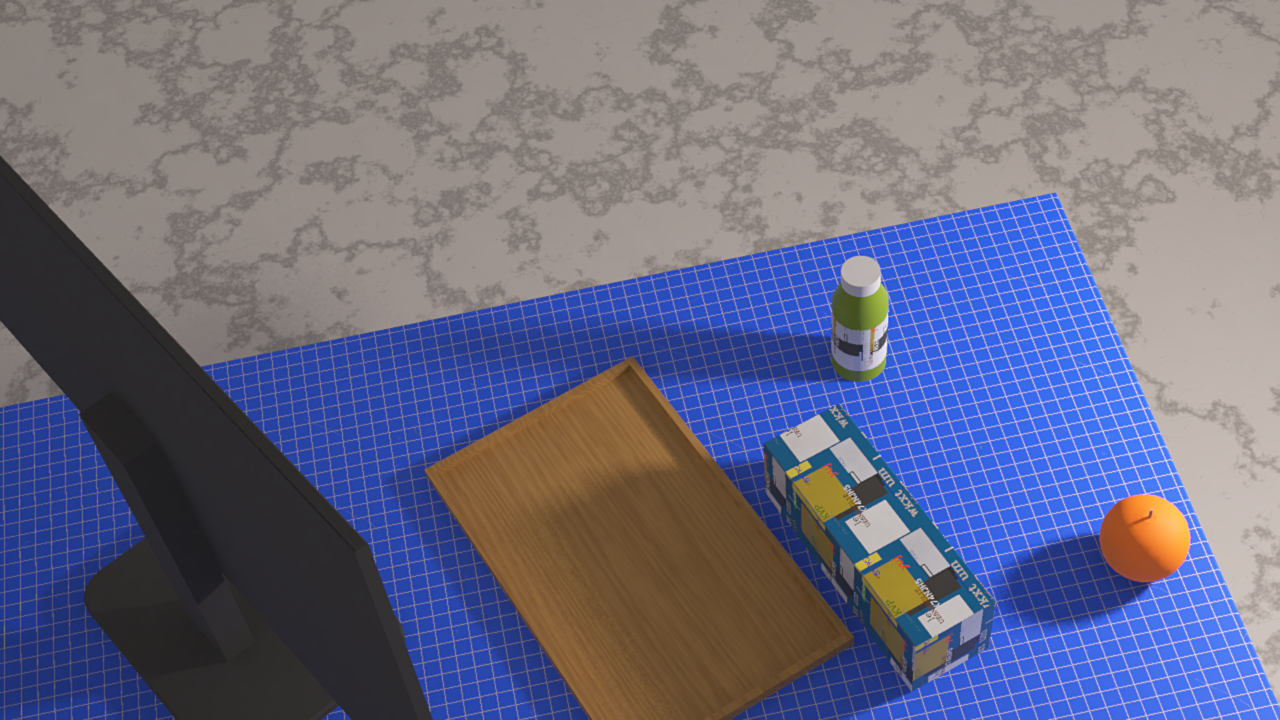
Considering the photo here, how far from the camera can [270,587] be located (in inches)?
49.10

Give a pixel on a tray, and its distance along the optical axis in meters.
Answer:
[636,557], 1.495 meters

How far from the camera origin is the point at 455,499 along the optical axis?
60.55 inches

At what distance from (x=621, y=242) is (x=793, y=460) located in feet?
3.644

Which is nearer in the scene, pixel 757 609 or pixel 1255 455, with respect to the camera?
pixel 757 609

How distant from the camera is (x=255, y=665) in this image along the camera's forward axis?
1457mm

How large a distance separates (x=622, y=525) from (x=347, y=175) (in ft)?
4.091

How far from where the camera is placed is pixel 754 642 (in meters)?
1.445

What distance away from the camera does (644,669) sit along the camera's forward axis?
1.438 meters

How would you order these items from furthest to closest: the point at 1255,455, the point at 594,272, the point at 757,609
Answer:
the point at 594,272 → the point at 1255,455 → the point at 757,609

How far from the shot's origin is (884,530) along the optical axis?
1.414m

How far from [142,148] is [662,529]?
1444 millimetres

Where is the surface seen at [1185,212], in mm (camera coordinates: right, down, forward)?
(693, -187, 2492)

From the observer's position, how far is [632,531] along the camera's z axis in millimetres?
1508

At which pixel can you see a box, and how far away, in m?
[878,547], 1.406 m

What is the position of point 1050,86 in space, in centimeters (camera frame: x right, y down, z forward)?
(55.2, -36.8, 263.6)

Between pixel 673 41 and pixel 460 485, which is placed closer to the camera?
pixel 460 485

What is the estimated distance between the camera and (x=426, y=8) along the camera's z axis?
9.242 feet

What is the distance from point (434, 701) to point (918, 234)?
572 millimetres
